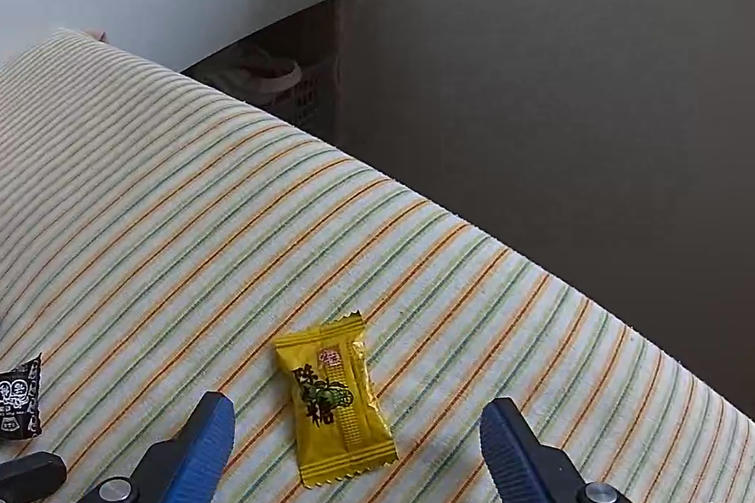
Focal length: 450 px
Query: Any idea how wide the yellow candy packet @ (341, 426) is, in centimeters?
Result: 2.3 cm
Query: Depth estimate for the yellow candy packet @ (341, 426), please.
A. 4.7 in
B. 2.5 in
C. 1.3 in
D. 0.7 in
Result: A
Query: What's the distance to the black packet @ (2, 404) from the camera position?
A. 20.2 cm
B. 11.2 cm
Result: B
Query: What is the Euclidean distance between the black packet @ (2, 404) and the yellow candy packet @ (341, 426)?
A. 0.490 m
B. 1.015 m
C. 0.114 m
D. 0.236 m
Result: C
